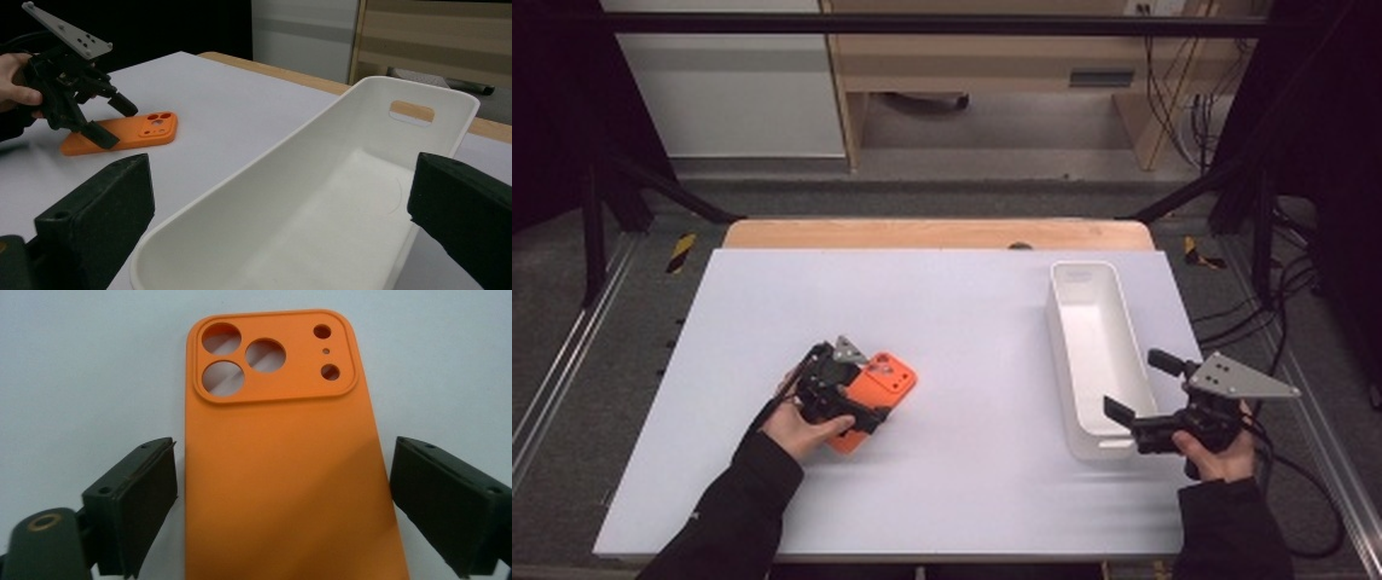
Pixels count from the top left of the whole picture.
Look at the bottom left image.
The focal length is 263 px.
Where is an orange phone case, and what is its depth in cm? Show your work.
Position in the image: (284, 453)
Endpoints: (186, 444), (379, 444)
Size in the image = 379 - 186 = 193 px
True size: about 6.8 cm
Depth = focal length * true size / size in the image = 263 * 6.8 / 193 = 9.3 cm
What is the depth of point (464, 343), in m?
0.13
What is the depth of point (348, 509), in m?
0.09
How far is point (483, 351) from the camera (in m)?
0.13
